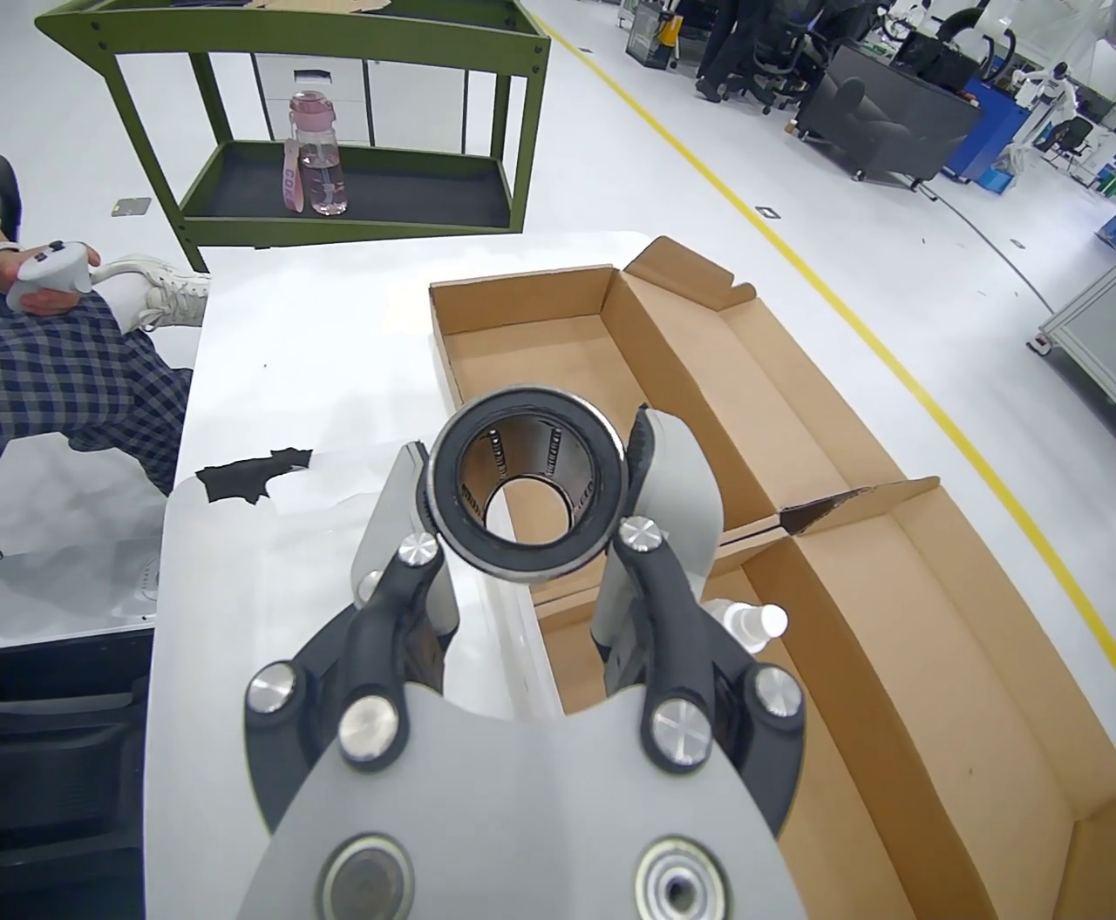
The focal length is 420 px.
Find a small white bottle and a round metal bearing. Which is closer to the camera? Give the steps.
Small white bottle: pixel (757, 620), depth ≈ 20.3 cm
Round metal bearing: pixel (522, 561), depth ≈ 10.3 cm
Compare the depths: 10.3 < 20.3
Answer: round metal bearing
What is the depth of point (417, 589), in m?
0.081
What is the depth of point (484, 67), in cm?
61.3
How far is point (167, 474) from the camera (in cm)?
59.7
